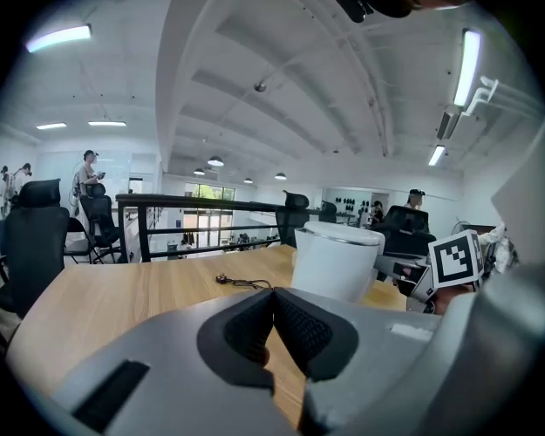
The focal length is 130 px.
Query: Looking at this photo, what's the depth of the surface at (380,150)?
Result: 12.2 ft
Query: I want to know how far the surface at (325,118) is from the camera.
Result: 9.4 ft
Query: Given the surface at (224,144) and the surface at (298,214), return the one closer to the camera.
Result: the surface at (298,214)
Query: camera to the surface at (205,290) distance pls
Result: 1.2 ft
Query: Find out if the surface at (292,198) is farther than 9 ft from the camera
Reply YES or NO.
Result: NO
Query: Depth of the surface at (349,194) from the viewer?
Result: 16.7 ft
